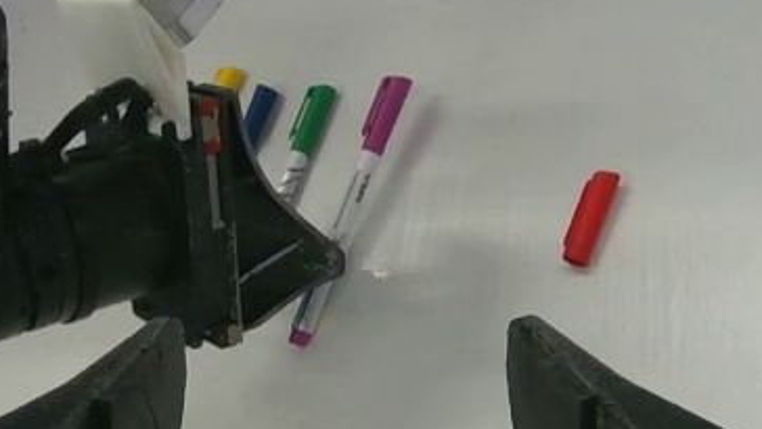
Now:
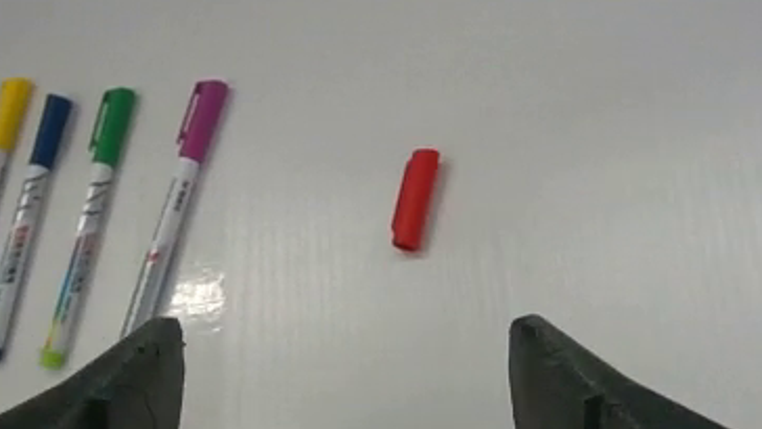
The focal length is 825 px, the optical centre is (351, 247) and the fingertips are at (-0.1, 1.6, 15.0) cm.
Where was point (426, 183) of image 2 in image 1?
[603, 204]
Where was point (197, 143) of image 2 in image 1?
[380, 136]
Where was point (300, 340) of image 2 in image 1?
[462, 340]
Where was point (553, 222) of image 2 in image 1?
[727, 256]
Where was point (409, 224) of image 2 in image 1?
[581, 242]
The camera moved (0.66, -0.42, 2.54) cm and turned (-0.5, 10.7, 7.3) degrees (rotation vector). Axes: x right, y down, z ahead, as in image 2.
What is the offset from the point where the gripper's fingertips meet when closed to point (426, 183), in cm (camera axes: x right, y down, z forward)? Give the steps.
Match in image 1: (603, 204)
Lens distortion: small
With the camera's turn undone = (603, 204) rotated by (0.5, -10.7, -7.3) degrees = (435, 178)
Parallax in x = 435 - 426 = 9 px, too small to triangulate
Depth by eye ≈ 33.5 cm
Right of the camera = (x - centre x) · depth / focal length = (426 - 351) · 33.5 / 825 = 3.0 cm
Down from the camera = (y - centre y) · depth / focal length = (183 - 247) · 33.5 / 825 = -2.6 cm
From the fingertips = (right, down, depth) - fingertips = (3.0, -2.6, 33.5) - (-0.1, 1.6, 15.0) = (3.1, -4.2, 18.5) cm
Between the fingers? no
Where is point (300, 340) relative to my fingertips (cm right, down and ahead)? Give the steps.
Match in image 1: (462, 340)
Lens distortion: small
With the camera's turn undone = (462, 340) rotated by (0.5, -10.7, -7.3) degrees = (318, 327)
Parallax in x = 318 - 300 = 18 px
Pixels from centre = 318 - 351 = -33 px
Depth = (focal length · move right - pixels from centre · move ahead) / parallax = (825 · 0.66 - (-33) · 2.54) / 18 = (544.5 - (-83.82)) / 18 = 628.32 / 18 = 34.9 cm
Right of the camera = (x - centre x) · depth / focal length = (300 - 351) · 34.9 / 825 = -2.2 cm
Down from the camera = (y - centre y) · depth / focal length = (340 - 247) · 34.9 / 825 = 3.9 cm
From the fingertips = (right, down, depth) - fingertips = (-2.2, 3.9, 34.9) - (-0.1, 1.6, 15.0) = (-2.1, 2.3, 19.9) cm
Between the fingers? no
